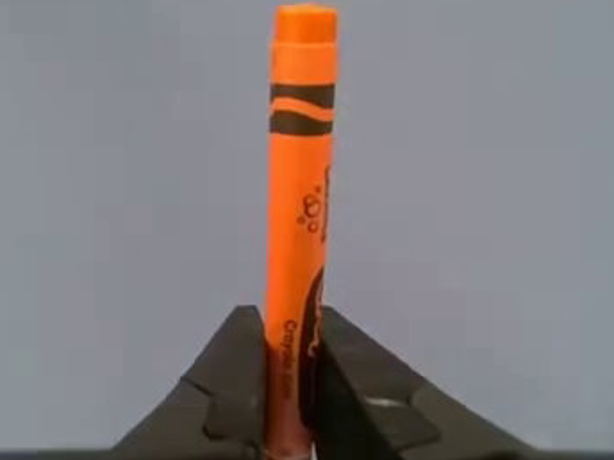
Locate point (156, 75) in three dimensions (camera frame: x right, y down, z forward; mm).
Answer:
(-80, -82, 301)

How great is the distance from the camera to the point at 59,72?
302 millimetres

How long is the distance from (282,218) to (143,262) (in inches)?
8.24

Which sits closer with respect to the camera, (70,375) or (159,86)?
(70,375)

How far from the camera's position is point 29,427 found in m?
0.258

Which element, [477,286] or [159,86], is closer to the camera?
[477,286]

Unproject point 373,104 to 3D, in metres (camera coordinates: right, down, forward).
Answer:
(0.032, -0.062, 0.296)

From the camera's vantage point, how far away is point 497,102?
0.970ft

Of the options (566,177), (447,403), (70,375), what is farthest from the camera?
(566,177)

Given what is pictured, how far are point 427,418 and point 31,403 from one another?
25.0 centimetres

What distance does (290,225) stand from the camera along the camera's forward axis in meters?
0.083

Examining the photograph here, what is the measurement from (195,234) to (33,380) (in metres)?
0.105

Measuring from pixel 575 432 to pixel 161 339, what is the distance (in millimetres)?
185

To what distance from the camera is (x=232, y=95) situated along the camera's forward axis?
298 millimetres

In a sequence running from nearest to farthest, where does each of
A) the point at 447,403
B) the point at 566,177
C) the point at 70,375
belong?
1. the point at 447,403
2. the point at 70,375
3. the point at 566,177

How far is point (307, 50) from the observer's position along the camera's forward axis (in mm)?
78

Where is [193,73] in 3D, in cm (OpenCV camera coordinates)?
(-6.0, -8.2, 30.1)

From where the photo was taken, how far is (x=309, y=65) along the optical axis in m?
0.078

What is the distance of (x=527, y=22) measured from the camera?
0.306m

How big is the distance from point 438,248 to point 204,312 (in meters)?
0.113

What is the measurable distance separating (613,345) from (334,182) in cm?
14.1

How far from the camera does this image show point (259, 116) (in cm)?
29.5
